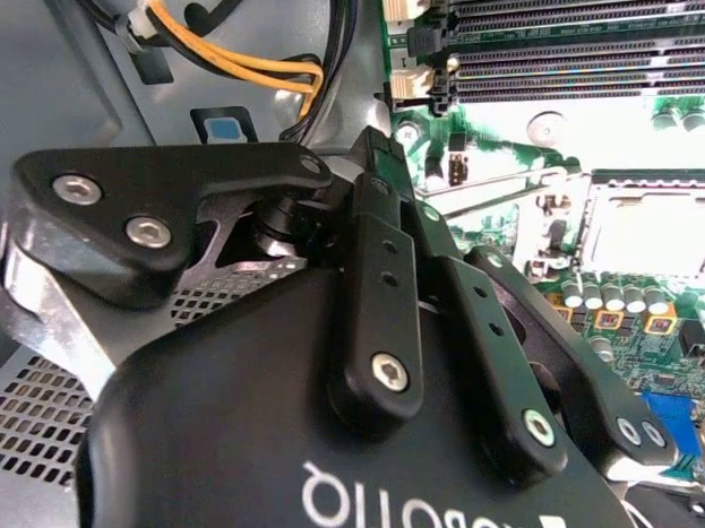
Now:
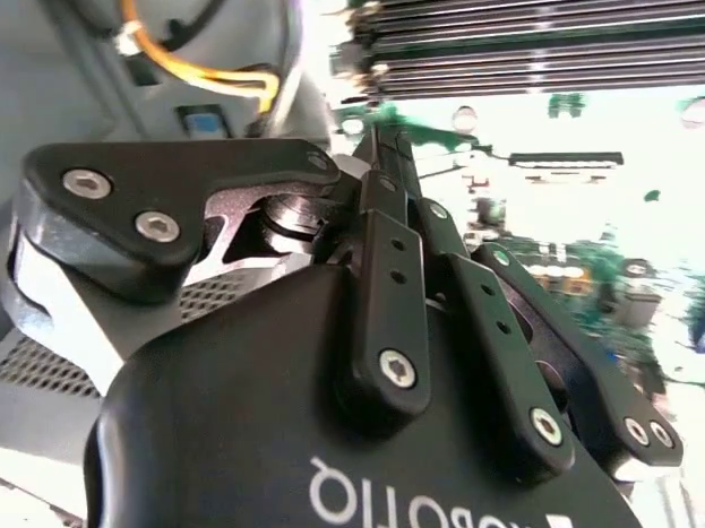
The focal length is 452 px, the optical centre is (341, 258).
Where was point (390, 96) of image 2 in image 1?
[461, 98]
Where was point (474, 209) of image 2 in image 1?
[546, 235]
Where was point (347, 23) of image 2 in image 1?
[419, 3]
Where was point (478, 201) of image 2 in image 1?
[551, 225]
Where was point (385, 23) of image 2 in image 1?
[465, 5]
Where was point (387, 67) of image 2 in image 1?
[461, 61]
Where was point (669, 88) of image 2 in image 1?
out of view
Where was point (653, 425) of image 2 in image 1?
on the gripper
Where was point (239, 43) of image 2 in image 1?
[272, 34]
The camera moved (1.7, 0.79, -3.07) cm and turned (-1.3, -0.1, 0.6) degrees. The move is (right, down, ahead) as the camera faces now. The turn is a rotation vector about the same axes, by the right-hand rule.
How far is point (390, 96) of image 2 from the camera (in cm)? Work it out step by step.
Same point in image 1: (461, 98)
Lens distortion: small
Without the rotation = (461, 98) rotated by (1.3, 0.1, -0.6) degrees = (461, 85)
Parallax in x = 461 - 390 = 71 px
Pixels from centre = 461 - 341 = 120 px
Depth = (focal length * move right - pixels from centre * move ahead) / parallax = (452 * 1.7 - 120 * (-3.07)) / 71 = (768.4 - (-368.4)) / 71 = 1136.8 / 71 = 16.0 cm
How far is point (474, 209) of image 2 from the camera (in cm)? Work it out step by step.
Same point in image 1: (546, 235)
Lens distortion: small
Without the rotation = (546, 235) rotated by (1.3, 0.1, -0.6) degrees = (547, 223)
Parallax in x = 547 - 474 = 73 px
Pixels from centre = 547 - 341 = 206 px
Depth = (focal length * move right - pixels from centre * move ahead) / parallax = (452 * 1.7 - 206 * (-3.07)) / 73 = (768.4 - (-632.42)) / 73 = 1400.82 / 73 = 19.2 cm
